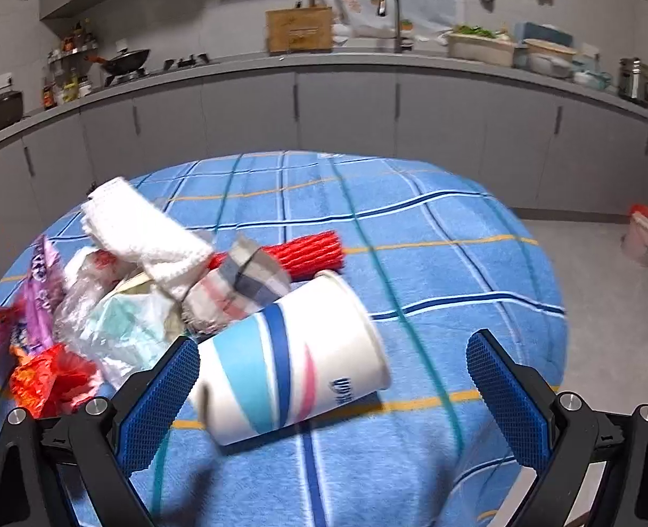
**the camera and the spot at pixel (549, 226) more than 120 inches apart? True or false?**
false

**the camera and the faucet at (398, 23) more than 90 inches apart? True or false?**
false

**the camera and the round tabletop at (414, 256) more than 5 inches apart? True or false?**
true

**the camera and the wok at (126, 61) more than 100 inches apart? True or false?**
false

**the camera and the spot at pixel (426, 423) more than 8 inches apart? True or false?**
false

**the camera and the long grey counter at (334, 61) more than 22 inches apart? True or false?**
true

